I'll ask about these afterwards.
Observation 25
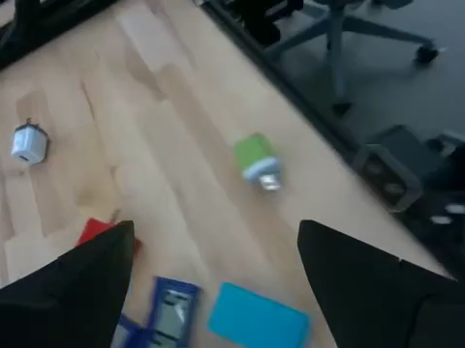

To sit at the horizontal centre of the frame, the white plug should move right.
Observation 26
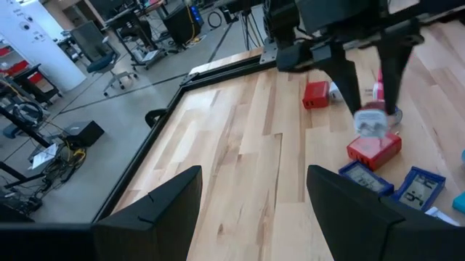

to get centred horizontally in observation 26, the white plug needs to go left.
